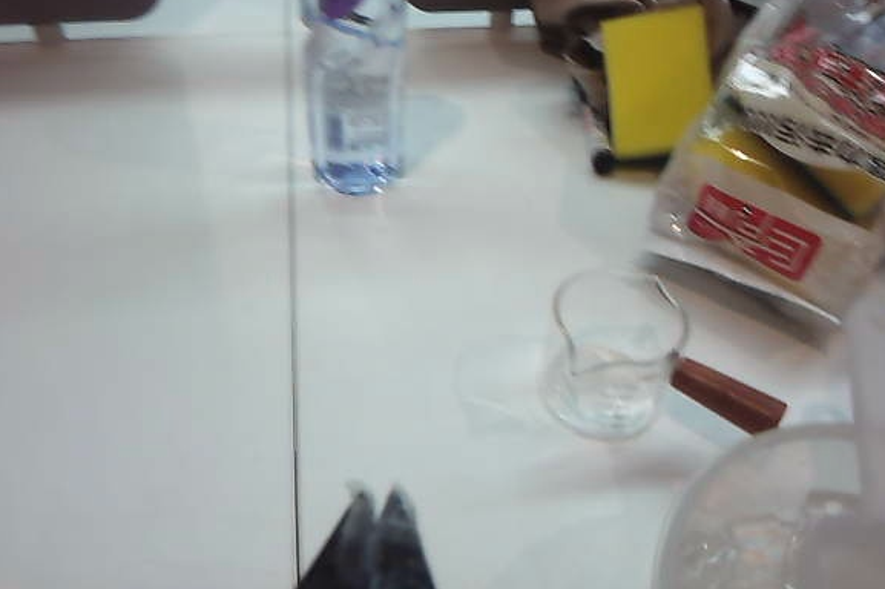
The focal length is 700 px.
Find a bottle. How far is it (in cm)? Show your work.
Position in the image: (353, 52)
Edge pixels: (310, 30), (404, 31)
Size in pixels = √((404 - 310)² + (31 - 30)²) = 94 px
Real size ≈ 5.4 cm
Distance from the camera = focal length × real size / size in pixels = 700 × 5.4 / 94 = 40.2 cm
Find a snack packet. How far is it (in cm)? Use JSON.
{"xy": [790, 189], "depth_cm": 36.3}
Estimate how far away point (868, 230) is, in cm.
34.5
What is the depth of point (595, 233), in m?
0.442
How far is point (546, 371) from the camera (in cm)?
35.4
